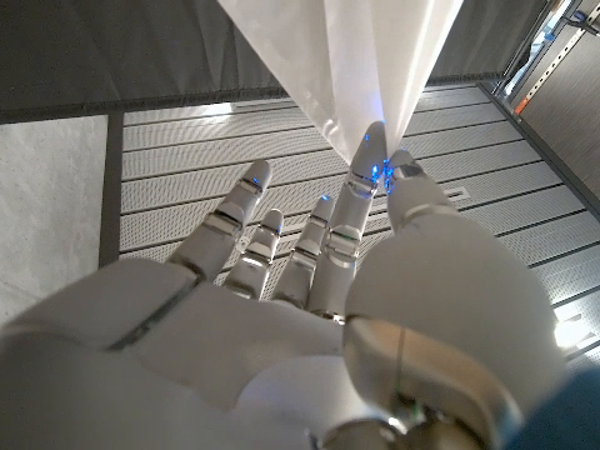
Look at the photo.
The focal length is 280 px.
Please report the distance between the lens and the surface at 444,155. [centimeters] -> ~174 centimeters
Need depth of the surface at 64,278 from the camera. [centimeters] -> ~103 centimeters
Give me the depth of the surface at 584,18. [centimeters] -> ~142 centimeters
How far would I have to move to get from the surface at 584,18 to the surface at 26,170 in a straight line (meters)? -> ~2.61 meters
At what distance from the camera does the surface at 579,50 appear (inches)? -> ~58 inches
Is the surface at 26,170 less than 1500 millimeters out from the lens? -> yes
